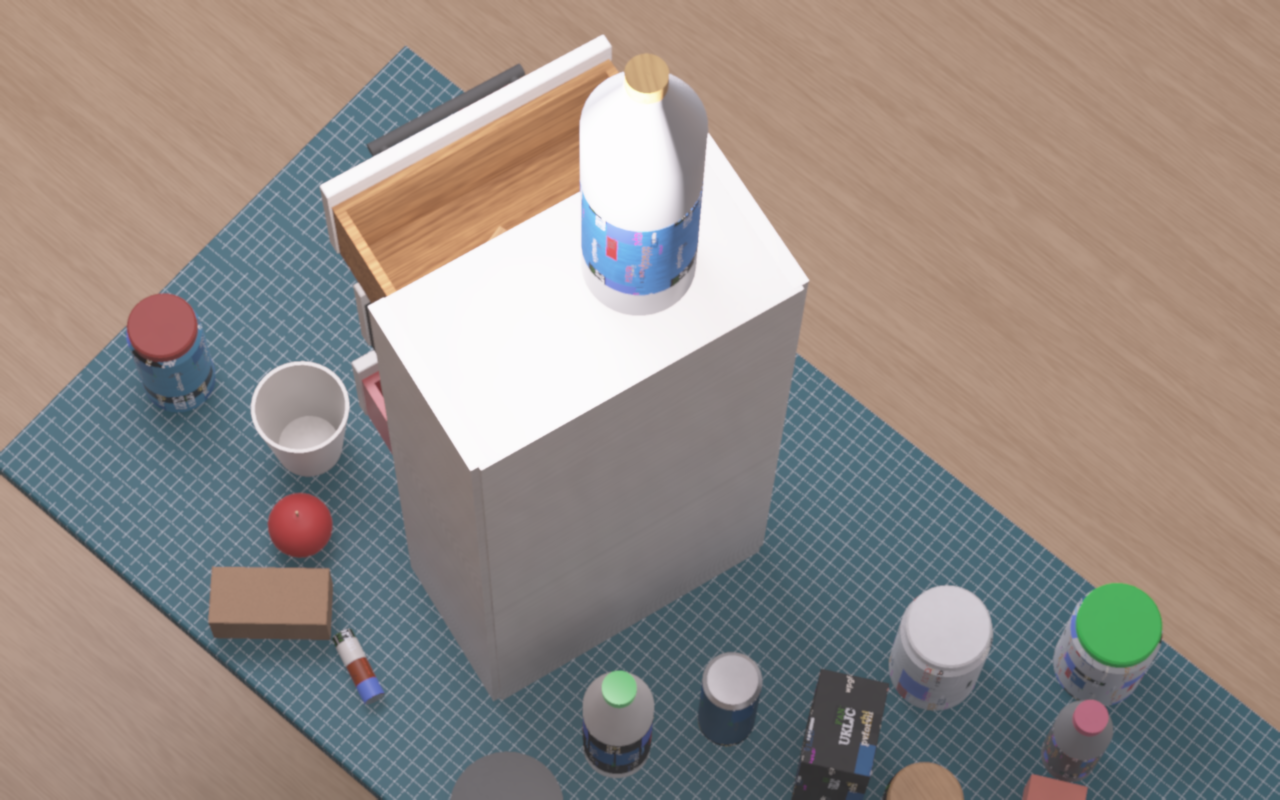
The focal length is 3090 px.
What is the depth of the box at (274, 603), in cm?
283.5
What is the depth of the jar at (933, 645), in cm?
275.0
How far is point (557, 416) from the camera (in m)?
2.29
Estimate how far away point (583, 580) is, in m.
2.67
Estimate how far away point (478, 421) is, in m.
2.29
